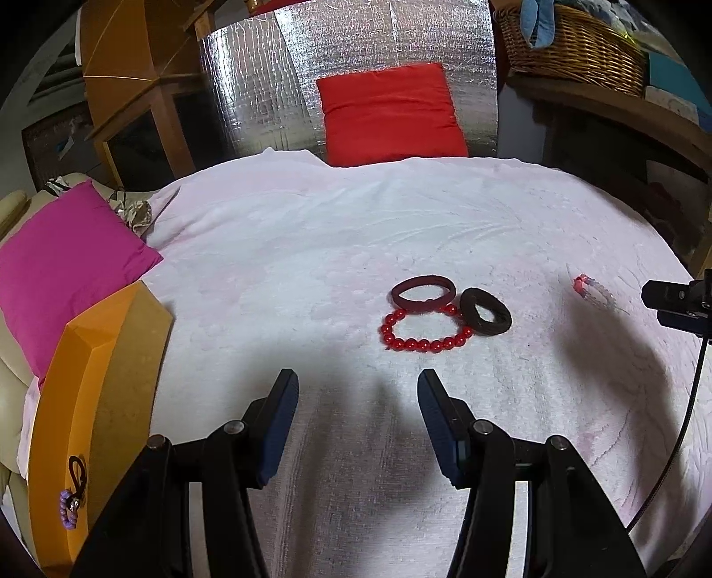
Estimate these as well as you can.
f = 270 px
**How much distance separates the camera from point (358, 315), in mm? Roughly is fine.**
230 mm

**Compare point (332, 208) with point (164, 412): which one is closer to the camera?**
Point (164, 412)

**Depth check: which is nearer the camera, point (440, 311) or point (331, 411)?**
Point (331, 411)

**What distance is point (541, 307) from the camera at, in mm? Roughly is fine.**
200 mm

